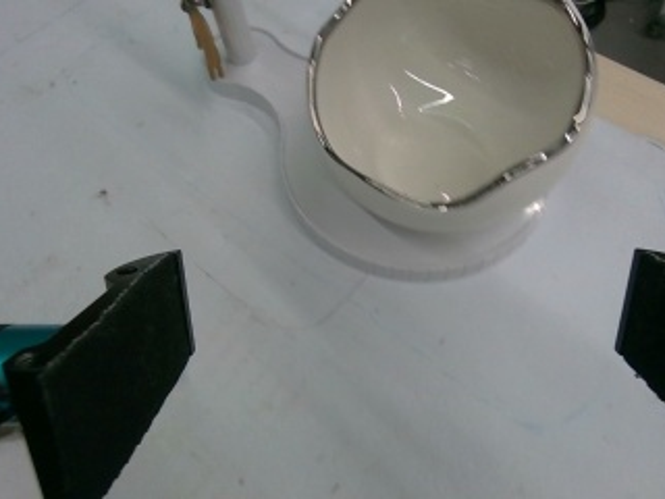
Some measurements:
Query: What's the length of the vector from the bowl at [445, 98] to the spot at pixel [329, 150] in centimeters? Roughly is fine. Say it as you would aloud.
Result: ten centimetres
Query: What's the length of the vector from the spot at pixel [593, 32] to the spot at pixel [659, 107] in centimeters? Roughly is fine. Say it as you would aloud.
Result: one hundred thirteen centimetres
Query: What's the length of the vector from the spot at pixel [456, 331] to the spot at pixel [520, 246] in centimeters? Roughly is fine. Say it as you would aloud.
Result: seven centimetres
